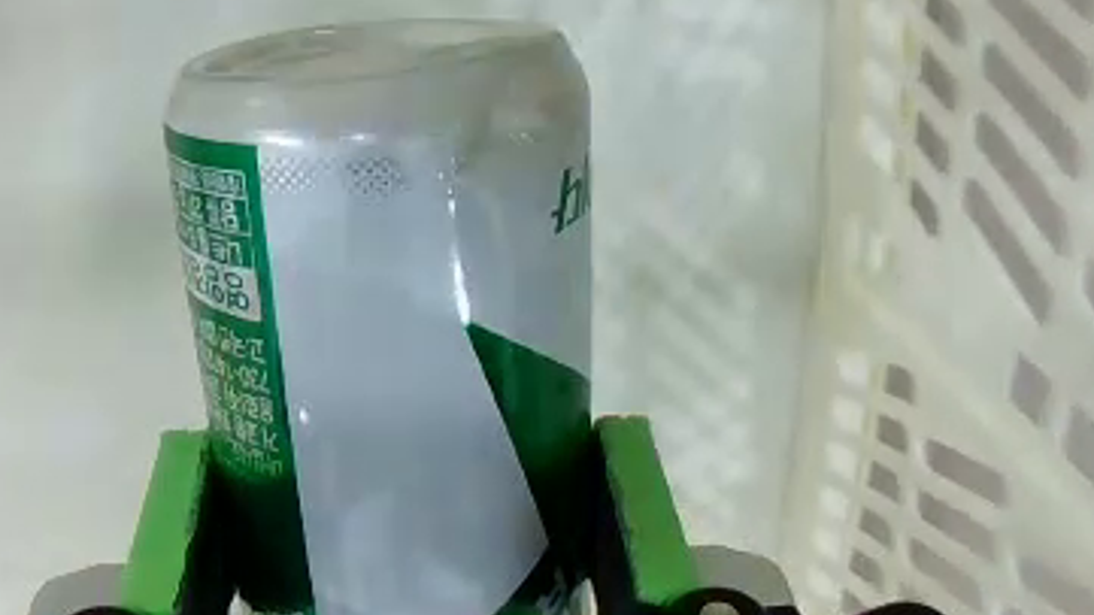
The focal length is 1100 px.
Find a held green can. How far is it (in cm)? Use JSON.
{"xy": [398, 477], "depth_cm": 12.0}
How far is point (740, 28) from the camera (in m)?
0.217
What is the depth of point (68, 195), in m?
0.224
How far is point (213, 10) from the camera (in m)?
0.212
